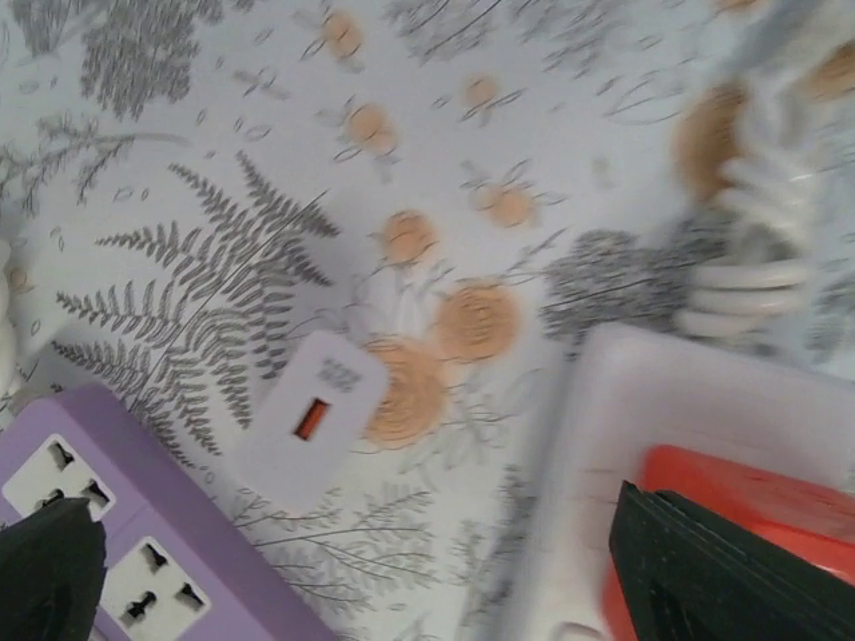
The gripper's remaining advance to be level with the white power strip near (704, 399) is 7.5 centimetres.
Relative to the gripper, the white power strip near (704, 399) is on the right.
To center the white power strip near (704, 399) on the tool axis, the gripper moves 9.9 centimetres to the right and 2.2 centimetres down.
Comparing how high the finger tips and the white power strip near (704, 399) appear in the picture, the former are lower.
